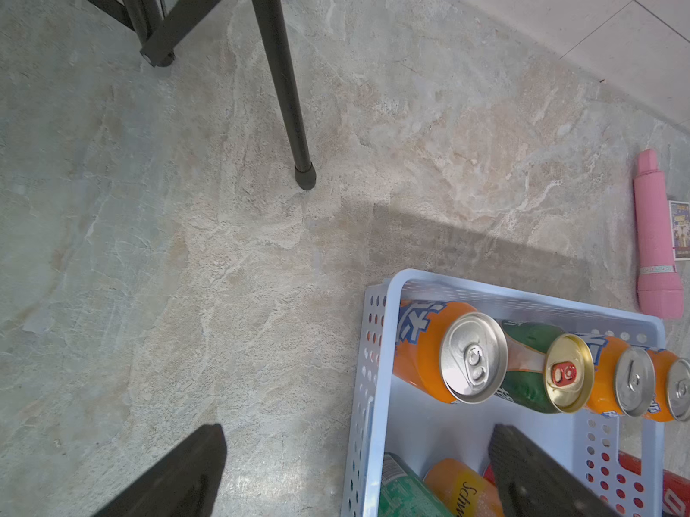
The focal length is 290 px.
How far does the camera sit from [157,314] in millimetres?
226

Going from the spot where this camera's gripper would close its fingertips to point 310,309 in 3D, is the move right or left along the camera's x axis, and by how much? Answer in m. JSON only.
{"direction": "left", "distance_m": 0.036}

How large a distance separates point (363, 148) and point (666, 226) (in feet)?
1.56

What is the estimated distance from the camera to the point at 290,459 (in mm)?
244

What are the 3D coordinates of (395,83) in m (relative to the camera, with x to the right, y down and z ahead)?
(0.054, -0.172, 0.310)

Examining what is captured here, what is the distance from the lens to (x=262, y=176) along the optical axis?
0.26 m

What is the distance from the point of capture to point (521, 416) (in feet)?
1.06

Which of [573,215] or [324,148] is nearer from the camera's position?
[324,148]

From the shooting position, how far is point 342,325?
0.27 m

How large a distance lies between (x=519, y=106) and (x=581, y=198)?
15.1 centimetres

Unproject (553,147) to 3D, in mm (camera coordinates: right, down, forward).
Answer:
(281, -138, 381)

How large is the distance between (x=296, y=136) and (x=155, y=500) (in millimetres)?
197

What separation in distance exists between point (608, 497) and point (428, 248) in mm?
342

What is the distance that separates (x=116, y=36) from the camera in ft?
0.78

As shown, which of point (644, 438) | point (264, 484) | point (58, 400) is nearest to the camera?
point (58, 400)

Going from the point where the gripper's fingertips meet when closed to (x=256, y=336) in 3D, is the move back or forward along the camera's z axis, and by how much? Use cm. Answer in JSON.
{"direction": "forward", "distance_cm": 15.3}

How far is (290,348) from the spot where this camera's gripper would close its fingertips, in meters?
0.17

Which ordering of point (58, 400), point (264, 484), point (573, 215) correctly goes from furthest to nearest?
1. point (573, 215)
2. point (264, 484)
3. point (58, 400)

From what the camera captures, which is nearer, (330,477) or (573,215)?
(330,477)

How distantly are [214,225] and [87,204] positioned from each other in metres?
0.08

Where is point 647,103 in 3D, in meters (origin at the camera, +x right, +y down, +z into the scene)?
(0.497, -0.237, 0.461)

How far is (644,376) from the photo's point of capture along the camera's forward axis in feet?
0.74

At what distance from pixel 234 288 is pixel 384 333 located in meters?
0.13

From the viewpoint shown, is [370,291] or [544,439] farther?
[544,439]

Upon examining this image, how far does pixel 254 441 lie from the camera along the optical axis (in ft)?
0.78

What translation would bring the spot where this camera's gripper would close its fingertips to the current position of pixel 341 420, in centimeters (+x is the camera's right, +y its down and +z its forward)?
(-0.8, 8.6, 16.8)

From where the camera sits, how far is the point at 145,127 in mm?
236
